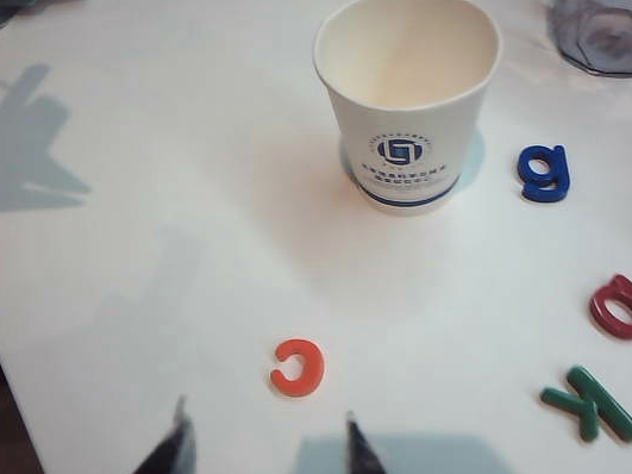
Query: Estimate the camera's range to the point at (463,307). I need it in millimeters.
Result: 241 millimeters.
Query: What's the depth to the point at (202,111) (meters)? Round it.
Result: 0.33 meters.
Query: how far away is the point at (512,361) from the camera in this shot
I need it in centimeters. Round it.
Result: 23 centimeters.
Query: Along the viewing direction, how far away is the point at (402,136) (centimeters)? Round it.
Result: 21 centimeters.
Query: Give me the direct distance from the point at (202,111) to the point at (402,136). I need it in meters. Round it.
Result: 0.17 meters.
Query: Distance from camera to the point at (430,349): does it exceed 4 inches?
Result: Yes.
